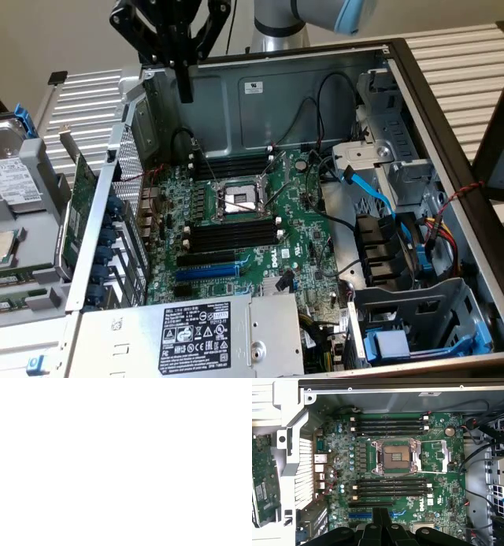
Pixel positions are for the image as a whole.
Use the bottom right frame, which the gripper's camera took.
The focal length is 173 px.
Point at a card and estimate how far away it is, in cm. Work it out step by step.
Position in the image: (262, 477)
Edges: (257, 437), (267, 523)
Apparent span = √((267 − 257)² + (523 − 437)²) = 87 px
Real span ≈ 15.7 cm
Depth = focal length × real span ÷ apparent span = 173 × 15.7 ÷ 87 = 31.2 cm
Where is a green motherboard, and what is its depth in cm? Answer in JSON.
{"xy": [445, 490], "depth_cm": 35.6}
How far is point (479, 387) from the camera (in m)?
0.210
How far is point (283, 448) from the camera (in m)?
0.223
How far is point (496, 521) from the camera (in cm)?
30.2
